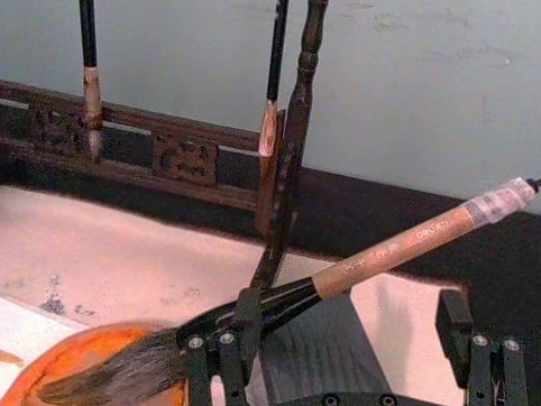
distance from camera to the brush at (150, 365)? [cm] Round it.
21 cm

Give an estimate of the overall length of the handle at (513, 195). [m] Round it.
0.11 m

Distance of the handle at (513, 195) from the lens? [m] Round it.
0.21 m

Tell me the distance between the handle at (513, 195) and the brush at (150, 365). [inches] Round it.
8 in

